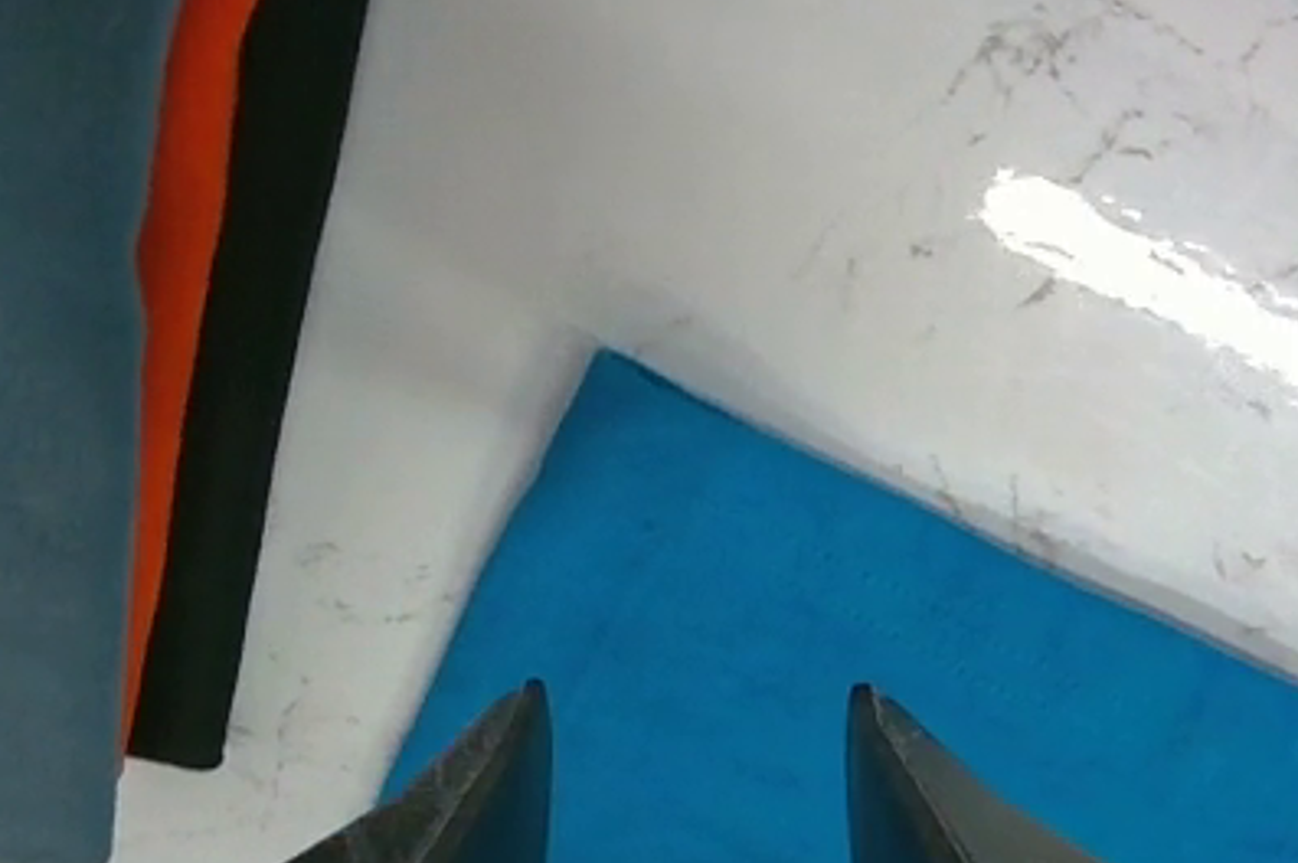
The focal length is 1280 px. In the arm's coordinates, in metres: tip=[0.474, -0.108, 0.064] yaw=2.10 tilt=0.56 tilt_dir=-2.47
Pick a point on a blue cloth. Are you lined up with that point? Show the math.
Blue cloth: at (698, 583)
Spot straight below the gripper: (723, 587)
Error right in the picture ≈ -0.004 m
Error up in the picture ≈ 0.000 m
Picture right, in the arm's axes = (cos(yaw), sin(yaw)) = (cos(2.10), sin(2.10)) = (-0.505, 0.863)
Picture up, in the arm's axes = (-sin(yaw), cos(yaw)) = (-0.863, -0.505)
Move = error right · picture right + error up · picture up = -0.004 · (-0.505, 0.863) + 0.000 · (-0.863, -0.505) = (0.002, -0.003) m
New position = tip + move = (0.474, -0.108) + (0.002, -0.003) = (0.476, -0.111) m
Distance to move = √(0.002² + (-0.003)²) = 0.004 m
Lined up (within 0.02 m)? 0.004 < 0.02, so yes
